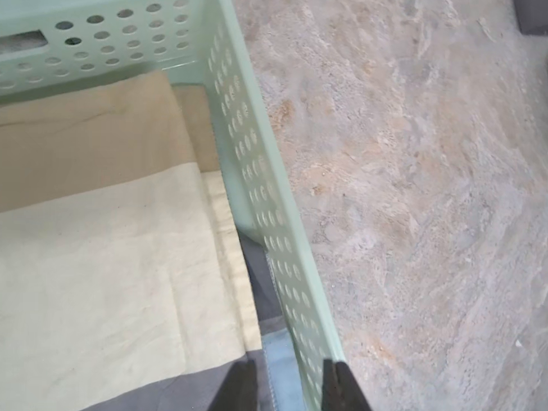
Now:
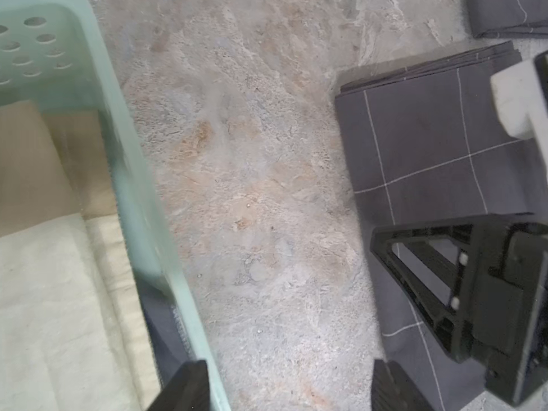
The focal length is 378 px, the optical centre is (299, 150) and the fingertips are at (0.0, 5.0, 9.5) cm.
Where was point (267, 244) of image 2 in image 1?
[339, 209]
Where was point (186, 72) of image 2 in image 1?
[273, 58]
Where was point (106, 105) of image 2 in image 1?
[234, 71]
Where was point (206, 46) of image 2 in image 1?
[289, 37]
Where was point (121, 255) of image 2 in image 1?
[224, 205]
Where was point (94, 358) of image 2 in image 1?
[209, 282]
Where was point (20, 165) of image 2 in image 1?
[155, 121]
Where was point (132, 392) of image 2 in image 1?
[236, 317]
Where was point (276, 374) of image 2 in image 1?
[348, 326]
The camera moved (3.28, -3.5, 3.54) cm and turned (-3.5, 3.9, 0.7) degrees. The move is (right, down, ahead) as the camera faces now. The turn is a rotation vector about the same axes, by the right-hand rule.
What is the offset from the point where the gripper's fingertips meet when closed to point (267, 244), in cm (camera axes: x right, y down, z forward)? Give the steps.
Same point in image 1: (339, 209)
Lens distortion: small
With the camera's turn undone = (339, 209) rotated by (3.5, -3.9, -0.7) degrees = (313, 185)
Disparity in y = 185 - 244 = -59 px
Pixels from centre = 185 - 150 = 35 px
Depth = (focal length * move down - pixels from centre * move ahead) / disparity = (378 * (-3.5) - 35 * 3.54) / (-59) = (-1323 - 123.9) / (-59) = -1446.9 / (-59) = 24.5 cm
Right of the camera: about -2.0 cm
Down from the camera: about 5.6 cm
Offset = (right, down, depth) - fingertips = (-2.0, 5.6, 24.5) - (0.0, 5.0, 9.5) = (-2.0, 0.6, 15.0) cm
Between the fingers? no
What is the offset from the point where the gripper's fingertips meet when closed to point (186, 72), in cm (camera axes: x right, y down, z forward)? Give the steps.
Same point in image 1: (273, 58)
Lens distortion: small
With the camera's turn undone = (273, 58) rotated by (3.5, -3.9, -0.7) degrees = (245, 33)
Disparity in x = 245 - 186 = 59 px
Pixels from centre = 245 - 299 = -54 px
Depth = (focal length * move right - pixels from centre * move ahead) / disparity = (378 * 3.28 - (-54) * 3.54) / 59 = (1239.84 - (-191.16)) / 59 = 1431 / 59 = 24.3 cm
Right of the camera: about -7.2 cm
Down from the camera: about -4.7 cm
Offset = (right, down, depth) - fingertips = (-7.2, -4.7, 24.3) - (0.0, 5.0, 9.5) = (-7.2, -9.7, 14.8) cm
Between the fingers? no
